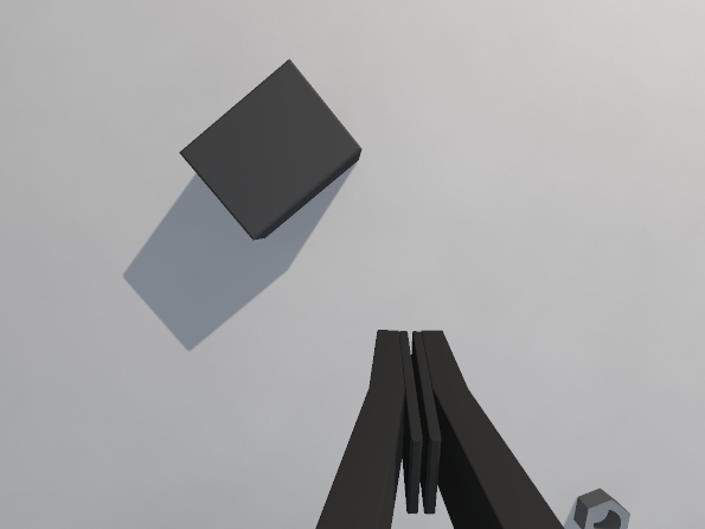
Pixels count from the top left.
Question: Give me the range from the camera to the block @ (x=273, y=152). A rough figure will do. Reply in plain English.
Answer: Close to 150 mm.

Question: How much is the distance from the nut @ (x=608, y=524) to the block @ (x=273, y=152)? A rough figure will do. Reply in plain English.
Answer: Looks like 185 mm.

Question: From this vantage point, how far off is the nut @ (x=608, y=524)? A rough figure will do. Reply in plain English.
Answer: Estimated at 187 mm.

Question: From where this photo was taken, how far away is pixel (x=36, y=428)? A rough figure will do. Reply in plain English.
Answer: It's 181 mm away.

